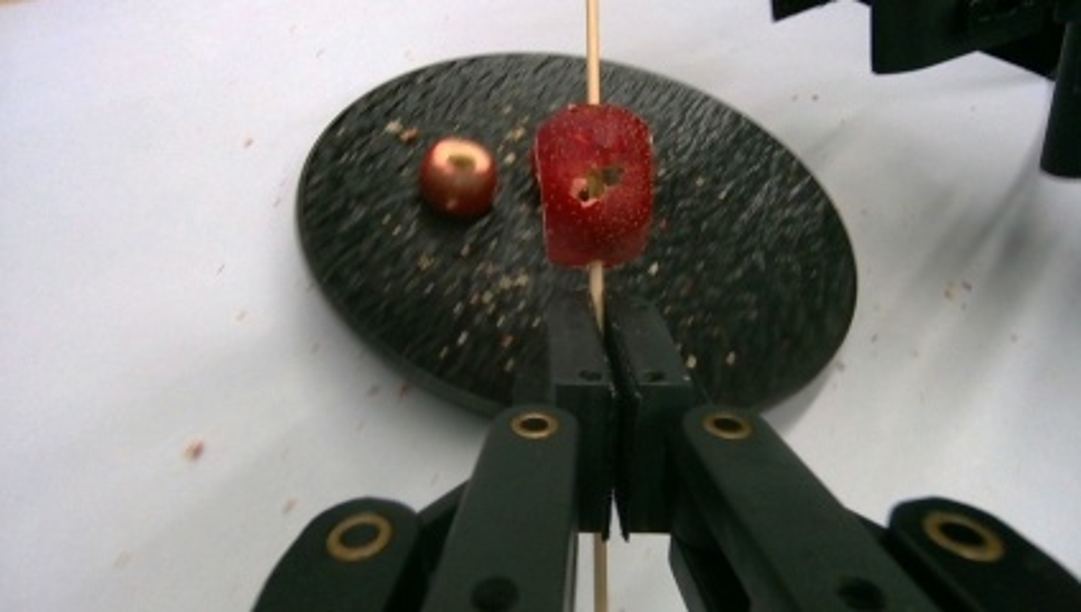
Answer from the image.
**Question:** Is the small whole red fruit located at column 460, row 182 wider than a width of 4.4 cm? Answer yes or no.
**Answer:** no

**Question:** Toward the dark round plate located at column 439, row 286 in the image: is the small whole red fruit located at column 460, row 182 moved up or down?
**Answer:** down

